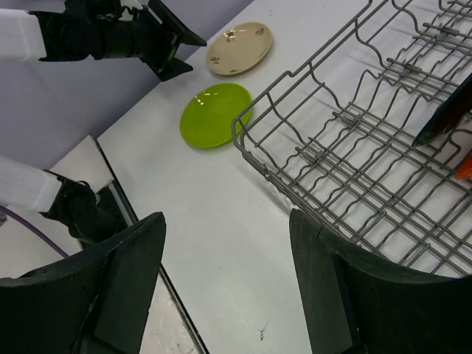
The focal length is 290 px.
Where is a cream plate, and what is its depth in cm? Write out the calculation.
Pixel: (240, 47)
Opposite edges: (209, 69), (269, 29)
Apparent size = sqrt((269 - 209)^2 + (69 - 29)^2) = 72 px
Actual size ≈ 15.3 cm
Depth = focal length * actual size / apparent size = 290 * 15.3 / 72 = 61.6 cm
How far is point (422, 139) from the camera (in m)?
0.333
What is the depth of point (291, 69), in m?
0.548
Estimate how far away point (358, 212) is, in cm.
38.2
